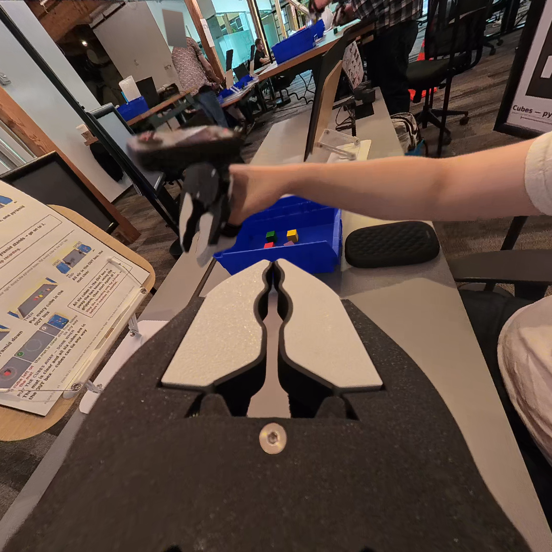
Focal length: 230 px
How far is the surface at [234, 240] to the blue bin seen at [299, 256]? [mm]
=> 194 mm
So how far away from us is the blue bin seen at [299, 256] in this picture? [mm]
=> 502 mm
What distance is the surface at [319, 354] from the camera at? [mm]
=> 73 mm
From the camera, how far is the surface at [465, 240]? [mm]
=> 1329 mm
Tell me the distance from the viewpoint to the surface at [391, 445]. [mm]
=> 49 mm
